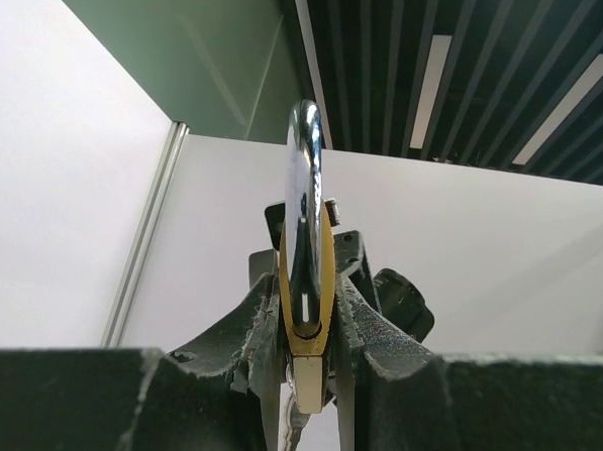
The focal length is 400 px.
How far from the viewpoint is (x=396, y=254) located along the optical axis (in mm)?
794

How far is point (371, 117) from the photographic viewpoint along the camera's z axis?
2681mm

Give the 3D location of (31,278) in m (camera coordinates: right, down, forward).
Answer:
(-0.410, 0.082, 0.603)

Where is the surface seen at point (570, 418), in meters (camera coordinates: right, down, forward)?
(0.021, 0.015, 0.030)

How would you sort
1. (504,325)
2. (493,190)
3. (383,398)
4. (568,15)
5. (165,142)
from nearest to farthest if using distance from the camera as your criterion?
(383,398)
(504,325)
(493,190)
(165,142)
(568,15)

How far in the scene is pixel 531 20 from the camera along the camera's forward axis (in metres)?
1.684

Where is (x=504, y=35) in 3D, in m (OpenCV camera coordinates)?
(0.933, -0.873, 1.804)

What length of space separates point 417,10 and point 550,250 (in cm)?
140.5

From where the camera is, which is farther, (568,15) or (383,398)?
(568,15)

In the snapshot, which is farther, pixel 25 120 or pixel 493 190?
pixel 493 190

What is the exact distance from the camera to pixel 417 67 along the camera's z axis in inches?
82.08

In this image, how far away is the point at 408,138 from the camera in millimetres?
2865

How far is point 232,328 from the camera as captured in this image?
0.090 m

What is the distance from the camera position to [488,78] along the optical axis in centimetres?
210.8

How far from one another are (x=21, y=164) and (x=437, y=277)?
71.5cm

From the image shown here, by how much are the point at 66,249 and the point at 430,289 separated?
65.8 cm

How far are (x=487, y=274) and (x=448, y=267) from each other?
0.238 feet

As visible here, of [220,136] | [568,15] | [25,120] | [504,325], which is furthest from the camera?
[568,15]

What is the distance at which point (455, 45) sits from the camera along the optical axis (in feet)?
6.211

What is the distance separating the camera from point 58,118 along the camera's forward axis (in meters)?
0.605

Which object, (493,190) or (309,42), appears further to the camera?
(309,42)

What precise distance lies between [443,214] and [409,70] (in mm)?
1586

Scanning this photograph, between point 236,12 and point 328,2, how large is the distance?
0.576m
